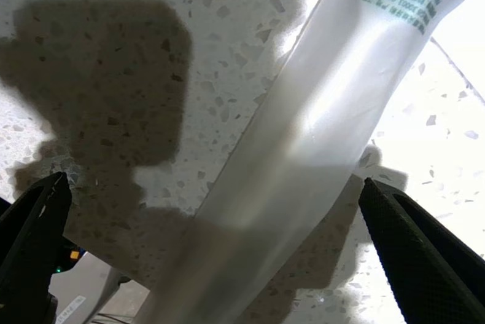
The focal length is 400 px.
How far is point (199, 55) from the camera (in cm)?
11.7
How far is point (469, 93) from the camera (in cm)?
12.2
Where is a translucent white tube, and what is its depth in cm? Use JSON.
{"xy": [305, 142], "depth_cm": 11.7}
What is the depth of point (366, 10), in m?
0.100
